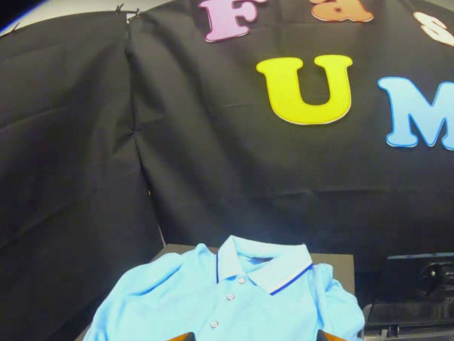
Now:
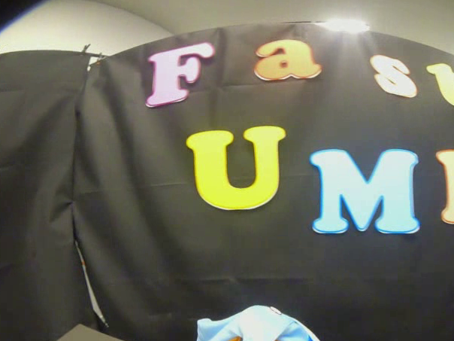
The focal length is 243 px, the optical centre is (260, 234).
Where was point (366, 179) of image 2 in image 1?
[430, 103]
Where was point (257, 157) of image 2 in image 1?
[329, 79]
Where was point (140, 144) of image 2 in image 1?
[207, 70]
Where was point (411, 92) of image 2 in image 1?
[453, 42]
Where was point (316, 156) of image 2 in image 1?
[382, 81]
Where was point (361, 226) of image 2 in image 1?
[430, 141]
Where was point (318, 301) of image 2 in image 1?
[392, 215]
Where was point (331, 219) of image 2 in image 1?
[403, 134]
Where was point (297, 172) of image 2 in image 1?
[366, 94]
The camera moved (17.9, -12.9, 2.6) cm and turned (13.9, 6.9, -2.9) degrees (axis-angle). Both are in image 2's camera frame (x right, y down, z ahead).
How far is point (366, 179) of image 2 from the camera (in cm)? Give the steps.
Same point in image 1: (430, 103)
Lens distortion: too large to triangulate
Depth by eye ≈ 68.9 cm
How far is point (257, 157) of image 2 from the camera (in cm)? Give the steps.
Same point in image 1: (329, 79)
Lens distortion: too large to triangulate
Depth by eye ≈ 74.1 cm
